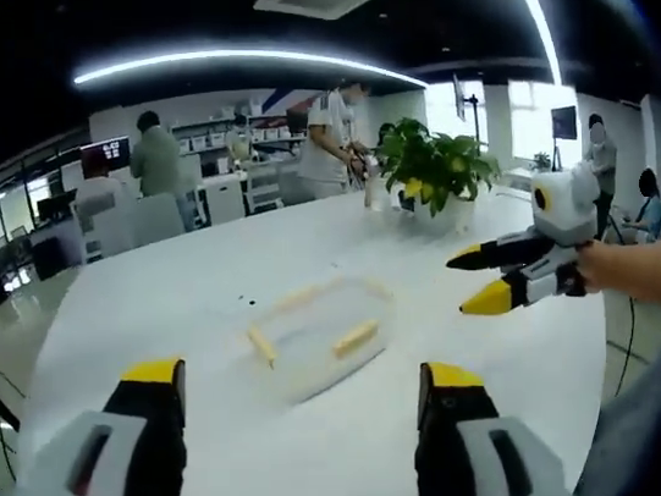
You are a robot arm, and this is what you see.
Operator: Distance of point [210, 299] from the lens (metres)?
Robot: 0.466 metres
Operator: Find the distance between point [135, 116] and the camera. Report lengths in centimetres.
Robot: 359.9 centimetres
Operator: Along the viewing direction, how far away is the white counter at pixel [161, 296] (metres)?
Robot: 0.475 metres
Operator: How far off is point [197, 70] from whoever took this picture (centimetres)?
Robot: 358.9 centimetres
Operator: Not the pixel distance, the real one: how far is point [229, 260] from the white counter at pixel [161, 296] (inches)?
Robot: 8.2 inches
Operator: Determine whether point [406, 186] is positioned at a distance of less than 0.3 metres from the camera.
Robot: nope
